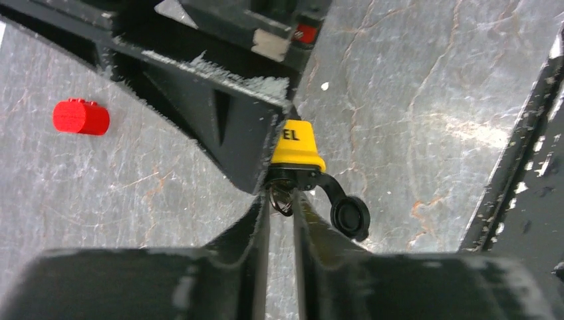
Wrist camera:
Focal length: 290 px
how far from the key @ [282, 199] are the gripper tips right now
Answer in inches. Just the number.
0.1

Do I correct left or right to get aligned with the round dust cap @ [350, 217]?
right

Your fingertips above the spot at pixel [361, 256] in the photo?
yes

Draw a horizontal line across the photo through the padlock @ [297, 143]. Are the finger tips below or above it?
below

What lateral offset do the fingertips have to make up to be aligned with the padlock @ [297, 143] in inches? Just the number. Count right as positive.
0.3

